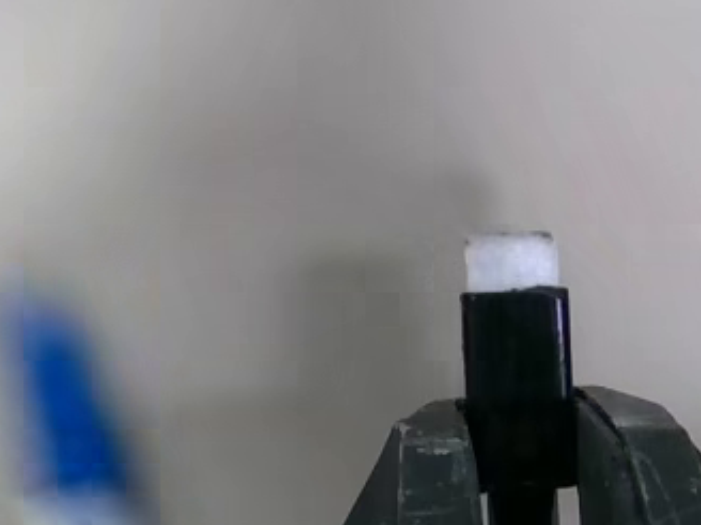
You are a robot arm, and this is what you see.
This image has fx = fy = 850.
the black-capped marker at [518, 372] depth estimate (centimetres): 10
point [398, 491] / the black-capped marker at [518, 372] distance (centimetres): 3
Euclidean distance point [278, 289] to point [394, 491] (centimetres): 5
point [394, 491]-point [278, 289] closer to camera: point [394, 491]
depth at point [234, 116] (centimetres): 13
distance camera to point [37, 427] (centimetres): 12
